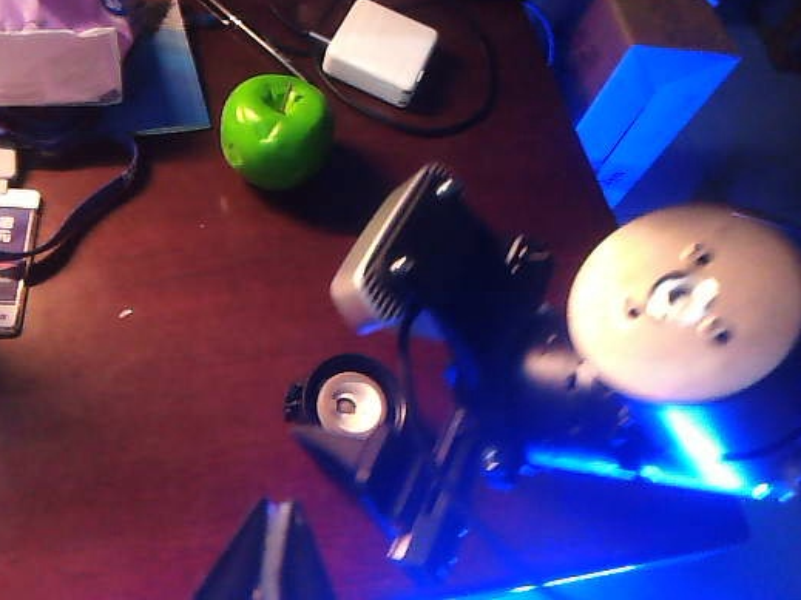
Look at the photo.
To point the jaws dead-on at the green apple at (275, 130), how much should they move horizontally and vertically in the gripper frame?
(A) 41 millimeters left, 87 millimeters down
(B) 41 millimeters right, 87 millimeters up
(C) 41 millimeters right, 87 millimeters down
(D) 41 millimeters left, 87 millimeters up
A
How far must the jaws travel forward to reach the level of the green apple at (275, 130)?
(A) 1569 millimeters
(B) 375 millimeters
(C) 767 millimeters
B
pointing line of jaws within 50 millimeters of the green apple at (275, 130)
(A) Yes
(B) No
B
